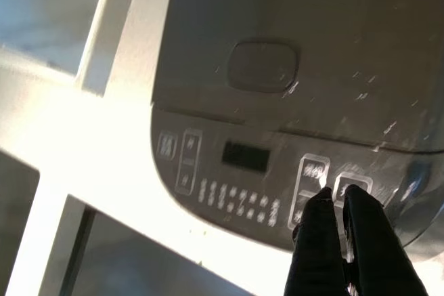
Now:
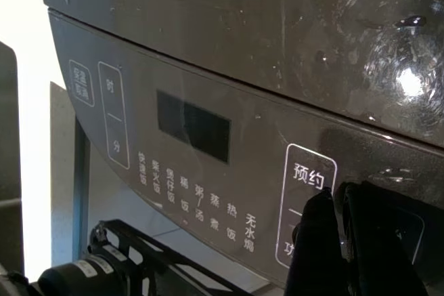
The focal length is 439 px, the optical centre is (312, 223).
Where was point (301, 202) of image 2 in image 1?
[307, 190]
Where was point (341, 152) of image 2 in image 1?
[330, 159]
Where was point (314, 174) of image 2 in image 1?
[314, 171]
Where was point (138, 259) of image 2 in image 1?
out of view
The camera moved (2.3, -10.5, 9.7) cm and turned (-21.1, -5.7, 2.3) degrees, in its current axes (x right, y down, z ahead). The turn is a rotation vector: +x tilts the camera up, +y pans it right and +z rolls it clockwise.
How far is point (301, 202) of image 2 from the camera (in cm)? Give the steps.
In image 1: (307, 190)
Lens distortion: small
Corrected for the turn = (307, 190) rotated by (21.1, 5.7, -2.3) degrees = (348, 13)
Parallax in y = 13 - 202 = -189 px
Pixels from centre = 13 - 223 = -210 px
Depth = (focal length · move down - pixels from centre · move ahead) / parallax = (439 · (-10.5) - (-210) · 9.7) / (-189) = (-4609.5 - (-2037)) / (-189) = -2572.5 / (-189) = 13.6 cm
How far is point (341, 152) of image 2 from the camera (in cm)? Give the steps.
In image 1: (330, 159)
Lens distortion: small
Corrected for the turn = (330, 159) rotated by (21.1, 5.7, -2.3) degrees = (374, -28)
Parallax in y = -28 - 152 = -180 px
Pixels from centre = -28 - 223 = -251 px
Depth = (focal length · move down - pixels from centre · move ahead) / parallax = (439 · (-10.5) - (-251) · 9.7) / (-180) = (-4609.5 - (-2434.7)) / (-180) = -2174.8 / (-180) = 12.1 cm
